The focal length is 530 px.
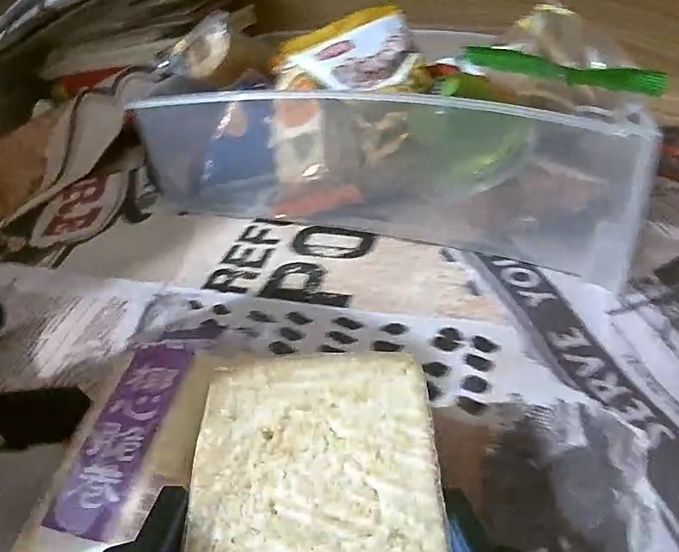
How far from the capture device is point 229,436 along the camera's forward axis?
115 mm

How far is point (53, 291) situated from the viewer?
9.78 inches

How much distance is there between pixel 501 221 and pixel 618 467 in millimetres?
118

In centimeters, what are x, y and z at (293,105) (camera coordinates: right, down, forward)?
(-2.0, -7.6, 22.8)

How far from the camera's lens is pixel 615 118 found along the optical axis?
18.4 centimetres

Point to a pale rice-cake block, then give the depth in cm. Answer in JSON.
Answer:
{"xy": [316, 499], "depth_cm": 10.1}

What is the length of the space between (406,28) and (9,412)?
0.816 ft

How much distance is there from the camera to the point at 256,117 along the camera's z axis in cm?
23.9

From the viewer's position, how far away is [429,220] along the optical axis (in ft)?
0.791

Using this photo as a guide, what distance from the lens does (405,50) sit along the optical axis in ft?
0.825

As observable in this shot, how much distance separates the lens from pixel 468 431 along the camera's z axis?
0.157 m

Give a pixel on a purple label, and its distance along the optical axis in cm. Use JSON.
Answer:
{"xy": [114, 439], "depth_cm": 13.5}

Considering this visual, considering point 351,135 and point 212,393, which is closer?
point 212,393

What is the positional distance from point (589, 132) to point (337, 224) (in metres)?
0.130

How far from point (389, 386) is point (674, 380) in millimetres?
119

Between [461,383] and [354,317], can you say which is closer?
[461,383]

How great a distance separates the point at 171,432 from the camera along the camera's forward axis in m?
0.137

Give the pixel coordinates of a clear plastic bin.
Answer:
(608, 207)

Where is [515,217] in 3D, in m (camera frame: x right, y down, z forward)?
(0.075, -0.027, 0.219)

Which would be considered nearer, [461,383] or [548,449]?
[548,449]
